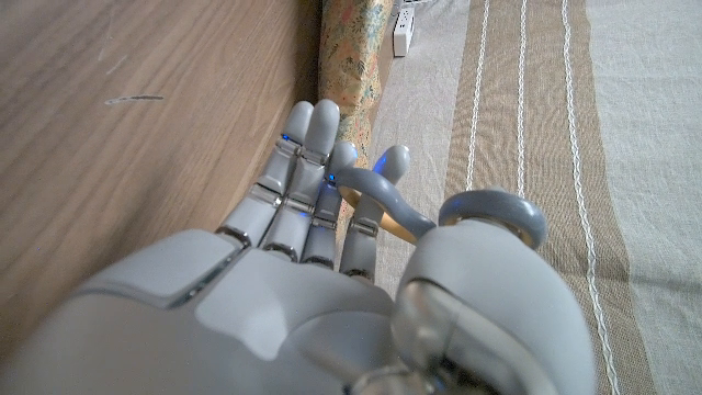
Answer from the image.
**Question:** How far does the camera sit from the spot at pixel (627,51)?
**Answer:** 62.9 centimeters

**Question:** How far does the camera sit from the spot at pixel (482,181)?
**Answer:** 57.8 centimeters

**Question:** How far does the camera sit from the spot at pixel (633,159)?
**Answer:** 52.1 centimeters

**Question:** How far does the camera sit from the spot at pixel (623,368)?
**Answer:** 39.5 centimeters

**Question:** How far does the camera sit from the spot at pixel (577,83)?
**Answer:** 62.6 centimeters

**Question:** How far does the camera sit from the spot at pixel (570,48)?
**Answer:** 67.2 centimeters

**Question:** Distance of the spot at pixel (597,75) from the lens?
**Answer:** 62.3 centimeters

